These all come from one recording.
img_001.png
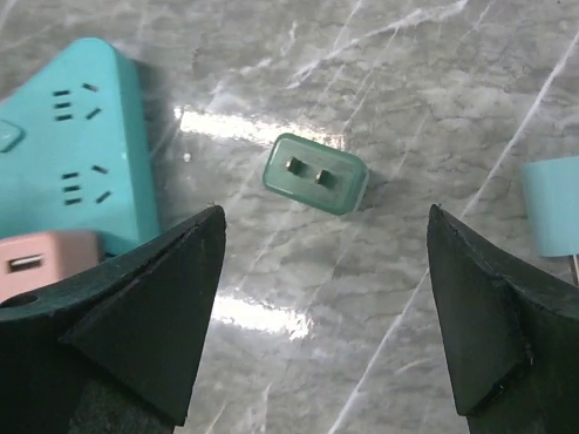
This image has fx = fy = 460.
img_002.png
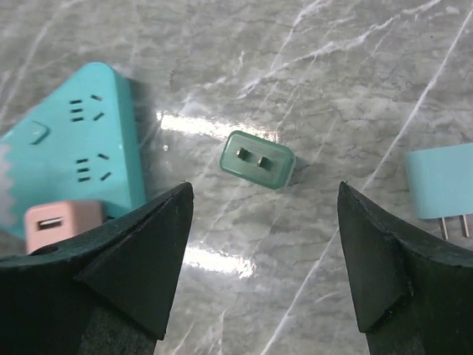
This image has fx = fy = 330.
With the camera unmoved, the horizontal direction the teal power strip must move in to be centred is right.
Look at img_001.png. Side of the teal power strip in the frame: left.
